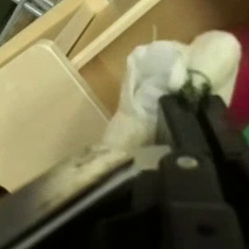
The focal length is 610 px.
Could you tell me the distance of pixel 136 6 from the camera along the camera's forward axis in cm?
26.6

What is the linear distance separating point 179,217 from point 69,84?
17.8cm

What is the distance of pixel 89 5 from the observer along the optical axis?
35.2 cm

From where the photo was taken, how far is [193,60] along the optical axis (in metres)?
0.18

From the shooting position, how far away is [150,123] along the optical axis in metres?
0.17

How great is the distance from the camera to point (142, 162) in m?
0.15

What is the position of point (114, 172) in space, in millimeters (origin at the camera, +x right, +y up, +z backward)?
(-2, -9, -122)

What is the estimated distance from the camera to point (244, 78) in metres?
0.30

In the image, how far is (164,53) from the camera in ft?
0.58

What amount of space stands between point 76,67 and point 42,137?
37 mm

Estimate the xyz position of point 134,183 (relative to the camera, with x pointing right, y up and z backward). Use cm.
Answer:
(0.2, -1.2, -12.8)

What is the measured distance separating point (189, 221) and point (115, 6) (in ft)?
0.71

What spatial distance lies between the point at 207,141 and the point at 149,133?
28 mm

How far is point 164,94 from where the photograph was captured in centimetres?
16.9

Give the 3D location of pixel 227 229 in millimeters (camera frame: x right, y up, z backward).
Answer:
(16, -17, -101)

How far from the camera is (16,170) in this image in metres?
0.29
